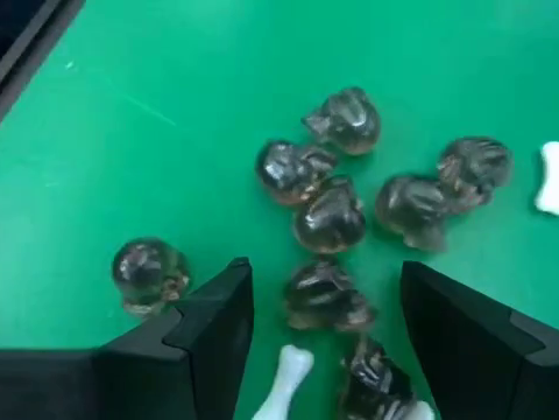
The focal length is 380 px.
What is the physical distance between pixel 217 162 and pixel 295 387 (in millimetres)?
73

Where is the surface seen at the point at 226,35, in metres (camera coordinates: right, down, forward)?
(-0.020, -0.068, 0.147)

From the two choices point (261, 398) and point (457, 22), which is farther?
point (457, 22)

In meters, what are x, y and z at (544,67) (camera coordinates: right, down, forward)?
(0.095, -0.051, 0.131)

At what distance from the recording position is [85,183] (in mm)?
127

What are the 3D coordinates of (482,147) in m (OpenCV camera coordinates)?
(0.061, -0.019, 0.109)

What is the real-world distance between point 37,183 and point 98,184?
0.069 ft

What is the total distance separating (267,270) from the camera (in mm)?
111

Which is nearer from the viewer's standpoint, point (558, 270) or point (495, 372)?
point (495, 372)

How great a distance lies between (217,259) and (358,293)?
43 millimetres

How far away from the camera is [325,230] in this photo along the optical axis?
0.10 m

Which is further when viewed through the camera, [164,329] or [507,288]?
[507,288]

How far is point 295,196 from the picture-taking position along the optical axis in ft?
0.36

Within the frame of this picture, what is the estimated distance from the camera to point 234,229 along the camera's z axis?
0.384ft

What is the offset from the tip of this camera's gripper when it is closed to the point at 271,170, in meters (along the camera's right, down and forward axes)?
(-0.017, -0.030, 0.002)

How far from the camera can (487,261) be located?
10.6 cm

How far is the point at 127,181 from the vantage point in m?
0.13

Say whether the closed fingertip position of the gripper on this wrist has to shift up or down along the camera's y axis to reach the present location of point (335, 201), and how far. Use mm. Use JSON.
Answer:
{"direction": "up", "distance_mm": 21}

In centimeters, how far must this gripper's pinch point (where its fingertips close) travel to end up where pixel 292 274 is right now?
1.1

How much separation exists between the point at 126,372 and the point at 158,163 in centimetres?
9.5

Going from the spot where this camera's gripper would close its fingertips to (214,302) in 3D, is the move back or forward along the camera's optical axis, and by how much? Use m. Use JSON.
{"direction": "back", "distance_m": 0.032}

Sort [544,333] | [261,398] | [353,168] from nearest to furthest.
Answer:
[544,333] → [261,398] → [353,168]

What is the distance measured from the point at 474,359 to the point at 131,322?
0.09m

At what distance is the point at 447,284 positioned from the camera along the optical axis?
0.276ft

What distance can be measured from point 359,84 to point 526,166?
0.06 meters

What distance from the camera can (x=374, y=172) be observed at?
120mm

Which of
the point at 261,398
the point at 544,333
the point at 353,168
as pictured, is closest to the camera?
the point at 544,333
